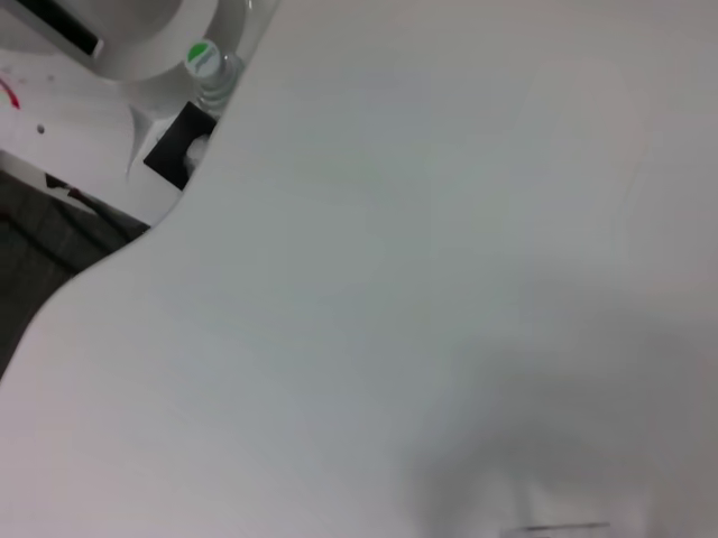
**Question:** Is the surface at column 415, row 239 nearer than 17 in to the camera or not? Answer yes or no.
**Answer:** yes

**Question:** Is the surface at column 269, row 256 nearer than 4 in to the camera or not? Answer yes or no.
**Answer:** no

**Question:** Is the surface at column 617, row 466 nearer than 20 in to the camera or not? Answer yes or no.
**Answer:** yes

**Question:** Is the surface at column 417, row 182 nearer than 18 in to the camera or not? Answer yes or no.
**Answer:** yes

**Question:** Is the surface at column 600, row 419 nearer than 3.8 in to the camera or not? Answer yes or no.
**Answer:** no

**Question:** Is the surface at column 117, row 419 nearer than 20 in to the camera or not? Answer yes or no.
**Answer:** yes

